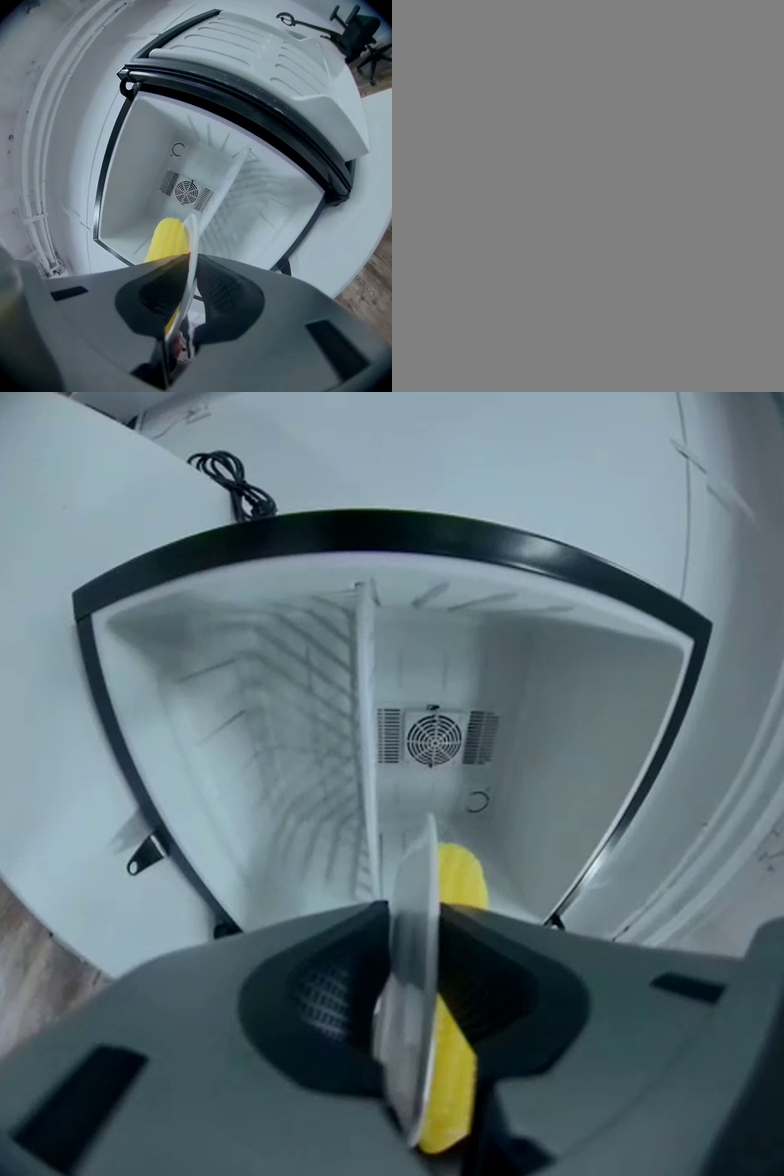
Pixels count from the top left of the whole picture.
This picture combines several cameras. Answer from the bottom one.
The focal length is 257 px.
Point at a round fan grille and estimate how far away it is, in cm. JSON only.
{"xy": [436, 739], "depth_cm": 37.4}
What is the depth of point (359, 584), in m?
0.124
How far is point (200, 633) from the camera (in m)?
0.180
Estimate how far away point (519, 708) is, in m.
0.368
